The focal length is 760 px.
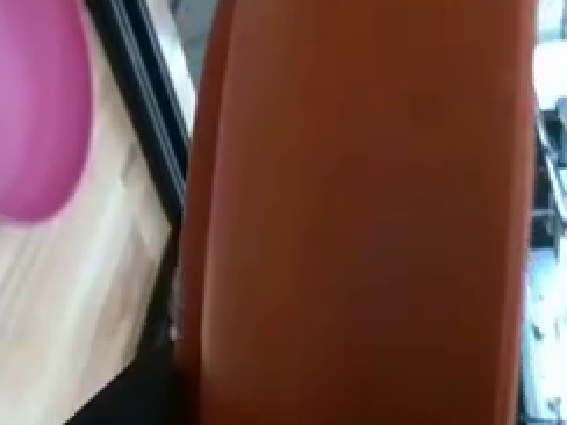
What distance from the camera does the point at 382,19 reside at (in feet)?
0.219

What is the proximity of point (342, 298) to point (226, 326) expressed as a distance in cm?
1.3

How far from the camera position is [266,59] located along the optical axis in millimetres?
72

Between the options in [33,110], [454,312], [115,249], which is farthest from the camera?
[115,249]

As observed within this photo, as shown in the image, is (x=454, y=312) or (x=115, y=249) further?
(x=115, y=249)

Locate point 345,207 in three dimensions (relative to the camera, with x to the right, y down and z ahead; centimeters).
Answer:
(0.5, 0.0, 6.6)

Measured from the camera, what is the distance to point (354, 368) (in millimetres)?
64

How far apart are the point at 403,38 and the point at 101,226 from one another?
492mm

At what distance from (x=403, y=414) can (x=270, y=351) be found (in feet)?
0.041

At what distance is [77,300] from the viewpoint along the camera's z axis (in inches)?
19.22

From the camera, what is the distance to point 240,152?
0.236ft

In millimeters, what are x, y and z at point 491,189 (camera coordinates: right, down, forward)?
(16, -2, 63)

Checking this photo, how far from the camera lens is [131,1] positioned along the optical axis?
59.6 cm

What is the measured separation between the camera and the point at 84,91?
47.8 centimetres

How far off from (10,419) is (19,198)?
12.2 centimetres

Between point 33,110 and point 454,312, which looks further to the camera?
point 33,110

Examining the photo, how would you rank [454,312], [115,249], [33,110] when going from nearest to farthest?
[454,312] → [33,110] → [115,249]

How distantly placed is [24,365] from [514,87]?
0.400 meters

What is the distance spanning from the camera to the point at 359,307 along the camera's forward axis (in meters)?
0.065

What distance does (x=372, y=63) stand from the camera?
66 mm

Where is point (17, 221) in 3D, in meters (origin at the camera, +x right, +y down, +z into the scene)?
(-0.143, 0.005, 0.389)
